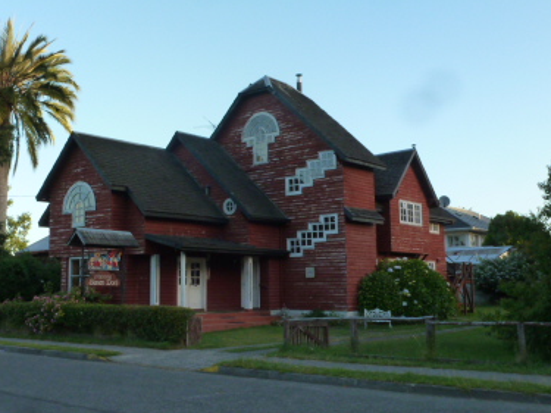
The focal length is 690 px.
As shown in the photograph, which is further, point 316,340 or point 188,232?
point 188,232

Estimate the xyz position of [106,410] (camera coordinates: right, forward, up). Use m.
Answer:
(-2.23, 9.07, -2.70)

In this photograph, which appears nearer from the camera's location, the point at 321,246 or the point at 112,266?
the point at 112,266

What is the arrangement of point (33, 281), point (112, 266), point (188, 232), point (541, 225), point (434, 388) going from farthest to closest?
1. point (33, 281)
2. point (188, 232)
3. point (112, 266)
4. point (541, 225)
5. point (434, 388)

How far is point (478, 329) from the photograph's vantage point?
79.3 ft

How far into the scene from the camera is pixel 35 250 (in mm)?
45275

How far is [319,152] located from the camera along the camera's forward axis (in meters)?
29.1

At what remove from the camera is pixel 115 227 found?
2604cm

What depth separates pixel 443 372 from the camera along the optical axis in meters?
12.9

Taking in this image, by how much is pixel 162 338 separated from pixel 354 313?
10959 mm

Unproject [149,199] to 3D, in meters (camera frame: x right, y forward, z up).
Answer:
(-4.82, 26.13, 0.28)

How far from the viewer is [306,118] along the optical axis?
1163 inches

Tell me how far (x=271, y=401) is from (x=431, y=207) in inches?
1015

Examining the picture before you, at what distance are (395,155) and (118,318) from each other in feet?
58.3

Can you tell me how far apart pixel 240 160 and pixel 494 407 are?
2325cm

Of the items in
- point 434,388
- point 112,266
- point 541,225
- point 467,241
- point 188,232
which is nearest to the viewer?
point 434,388

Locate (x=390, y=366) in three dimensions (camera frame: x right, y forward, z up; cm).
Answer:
(221, 1389, -311)

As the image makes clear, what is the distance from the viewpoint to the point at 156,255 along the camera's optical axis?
84.6ft

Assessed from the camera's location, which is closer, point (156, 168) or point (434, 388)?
point (434, 388)

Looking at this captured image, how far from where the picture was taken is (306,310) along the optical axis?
93.7 ft

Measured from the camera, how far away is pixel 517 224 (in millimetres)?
16034

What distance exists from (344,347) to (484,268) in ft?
94.2

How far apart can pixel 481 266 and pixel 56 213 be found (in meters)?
26.6
